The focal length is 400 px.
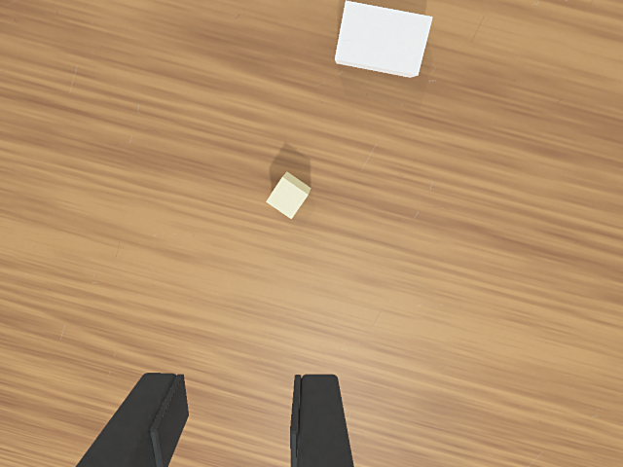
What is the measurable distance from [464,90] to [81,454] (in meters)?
0.442

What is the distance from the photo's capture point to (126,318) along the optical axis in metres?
0.322

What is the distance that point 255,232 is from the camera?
0.288 metres

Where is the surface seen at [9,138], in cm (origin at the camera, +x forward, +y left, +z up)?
(28.2, 21.1, 6.6)

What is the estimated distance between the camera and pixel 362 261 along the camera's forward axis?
0.288 m

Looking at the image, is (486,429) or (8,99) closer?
(8,99)

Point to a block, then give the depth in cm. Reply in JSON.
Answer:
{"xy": [288, 195], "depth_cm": 25.7}

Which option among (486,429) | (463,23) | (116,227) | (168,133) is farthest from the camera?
(486,429)

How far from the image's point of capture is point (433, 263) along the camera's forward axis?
0.929 ft

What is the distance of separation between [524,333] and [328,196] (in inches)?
6.88

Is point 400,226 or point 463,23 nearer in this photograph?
point 463,23

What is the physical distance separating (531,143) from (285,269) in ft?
0.596

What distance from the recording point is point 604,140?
0.248 metres

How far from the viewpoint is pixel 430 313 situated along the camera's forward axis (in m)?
0.296

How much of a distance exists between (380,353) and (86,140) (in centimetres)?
26.2

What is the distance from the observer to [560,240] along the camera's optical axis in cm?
27.0

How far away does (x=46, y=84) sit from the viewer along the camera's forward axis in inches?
10.53

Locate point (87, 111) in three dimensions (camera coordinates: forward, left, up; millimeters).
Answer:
(271, 150, 82)
